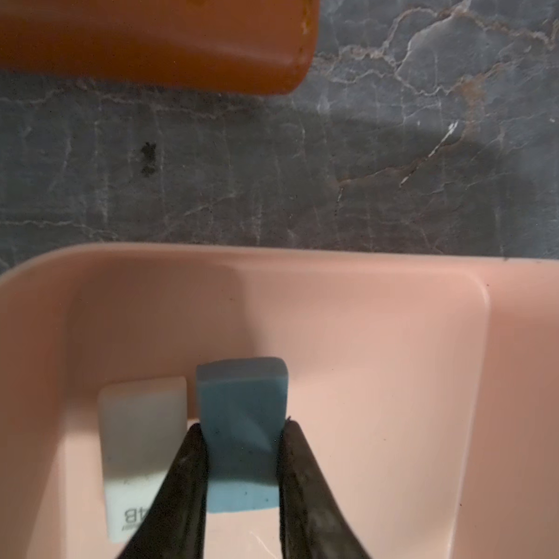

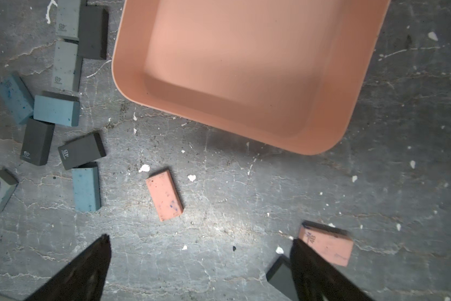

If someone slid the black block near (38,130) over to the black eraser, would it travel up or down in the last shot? up
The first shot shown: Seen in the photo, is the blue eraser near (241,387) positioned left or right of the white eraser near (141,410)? right
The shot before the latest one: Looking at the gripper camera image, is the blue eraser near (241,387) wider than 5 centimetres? No
